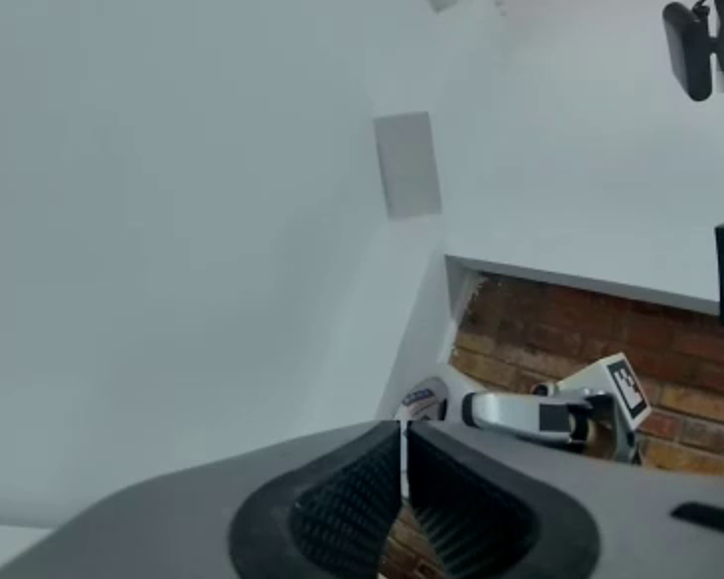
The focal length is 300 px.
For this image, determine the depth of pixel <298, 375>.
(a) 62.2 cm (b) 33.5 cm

a

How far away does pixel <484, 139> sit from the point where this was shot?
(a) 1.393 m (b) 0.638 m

b

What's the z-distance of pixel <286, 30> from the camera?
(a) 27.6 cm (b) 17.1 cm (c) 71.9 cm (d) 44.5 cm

d

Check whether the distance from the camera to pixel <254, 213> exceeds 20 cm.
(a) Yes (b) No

a

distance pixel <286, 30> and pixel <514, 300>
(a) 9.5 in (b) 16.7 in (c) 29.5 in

c

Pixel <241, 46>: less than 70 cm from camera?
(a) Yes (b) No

a

